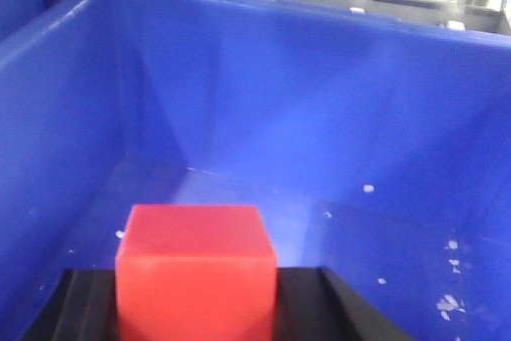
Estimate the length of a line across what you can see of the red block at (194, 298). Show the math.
Real size ≈ 3.2 cm
Endpoints: (117, 298), (274, 298)
Size in pixels = 274 − 117 = 157 px
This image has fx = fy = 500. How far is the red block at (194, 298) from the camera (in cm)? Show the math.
Distance from the camera = focal length × real size / size in pixels = 500 × 3.2 / 157 = 10.2 cm
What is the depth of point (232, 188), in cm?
45.8
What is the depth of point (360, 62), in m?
0.368
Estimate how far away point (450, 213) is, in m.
0.414
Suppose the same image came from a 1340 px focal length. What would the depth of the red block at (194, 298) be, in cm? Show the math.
Distance from the camera = focal length × real size / size in pixels = 1340 × 3.2 / 157 = 27.3 cm
